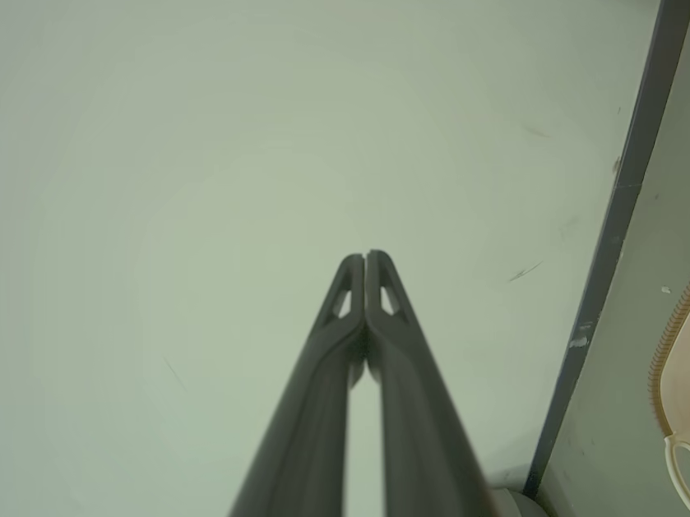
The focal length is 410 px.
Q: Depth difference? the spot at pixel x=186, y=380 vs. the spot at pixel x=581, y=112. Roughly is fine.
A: ~12 cm.
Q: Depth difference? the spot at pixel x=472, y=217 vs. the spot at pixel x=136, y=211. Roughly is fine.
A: ~10 cm.
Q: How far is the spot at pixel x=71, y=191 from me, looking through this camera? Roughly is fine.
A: ~50 cm.
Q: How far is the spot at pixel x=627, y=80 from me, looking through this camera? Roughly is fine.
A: ~53 cm.
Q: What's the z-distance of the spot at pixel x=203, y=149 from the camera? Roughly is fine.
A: ~52 cm.
